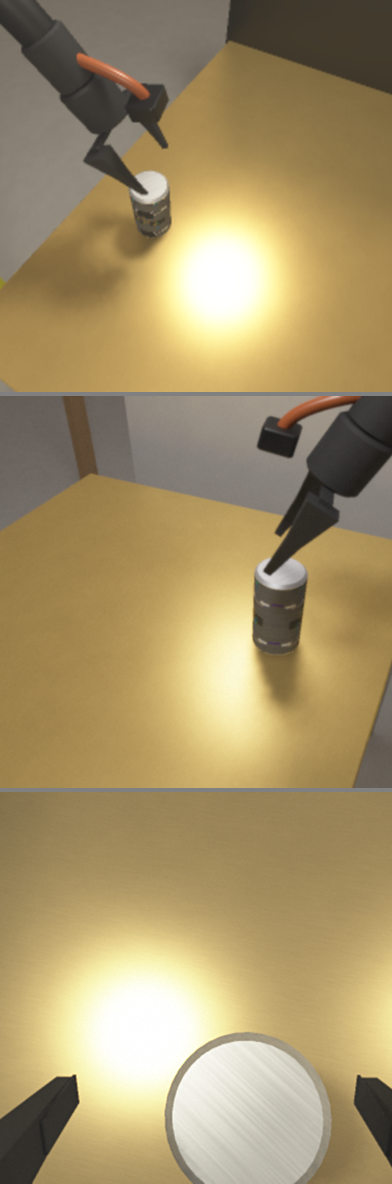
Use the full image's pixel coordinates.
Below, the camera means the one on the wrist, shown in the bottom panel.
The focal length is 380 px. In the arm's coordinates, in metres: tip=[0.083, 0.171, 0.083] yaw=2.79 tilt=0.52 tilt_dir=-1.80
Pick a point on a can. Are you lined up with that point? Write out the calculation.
Can: at (247, 1113)
Where the gripper would land: (221, 1085)
Error right in the picture ≈ 0.010 m
Error up in the picture ≈ -0.010 m
Picture right, in the arm's axes = (cos(yaw), sin(yaw)) = (cos(2.79), sin(2.79)) = (-0.939, 0.344)
Picture up, in the arm's axes = (-sin(yaw), cos(yaw)) = (-0.344, -0.939)
Move = error right · picture right + error up · picture up = 0.010 · (-0.939, 0.344) + (-0.010) · (-0.344, -0.939) = (-0.006, 0.013) m
Goal = tip + move = (0.083, 0.171) + (-0.006, 0.013) = (0.077, 0.184) m
Distance to move = √((-0.006)² + 0.013²) = 0.014 m
Lined up (within 0.02 m)? 0.014 < 0.02, so yes
